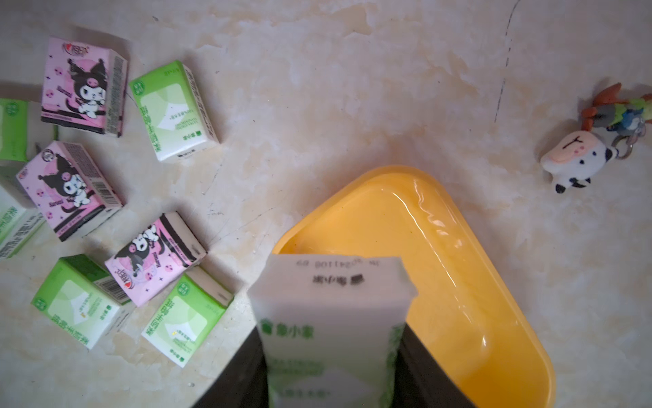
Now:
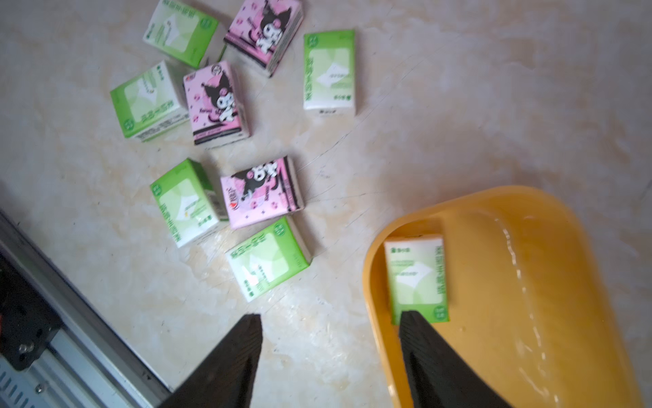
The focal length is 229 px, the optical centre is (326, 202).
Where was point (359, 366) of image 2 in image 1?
hidden
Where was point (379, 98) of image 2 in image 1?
[239, 116]
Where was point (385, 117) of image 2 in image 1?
[251, 133]
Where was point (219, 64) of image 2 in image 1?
[49, 148]
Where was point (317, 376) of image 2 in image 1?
hidden
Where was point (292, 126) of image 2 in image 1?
[164, 178]
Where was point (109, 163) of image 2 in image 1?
out of view
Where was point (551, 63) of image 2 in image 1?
[385, 22]
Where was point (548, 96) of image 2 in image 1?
[392, 56]
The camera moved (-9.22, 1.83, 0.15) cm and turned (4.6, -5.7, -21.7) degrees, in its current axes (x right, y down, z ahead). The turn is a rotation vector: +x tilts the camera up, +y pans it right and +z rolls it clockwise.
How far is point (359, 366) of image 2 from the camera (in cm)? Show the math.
Same point in image 1: hidden, so can't triangulate
Depth ≈ 24.1 cm
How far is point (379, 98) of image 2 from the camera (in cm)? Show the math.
Same point in image 1: (239, 116)
Lens distortion: small, but non-square pixels can throw off triangulation
Depth ≈ 25.1 cm
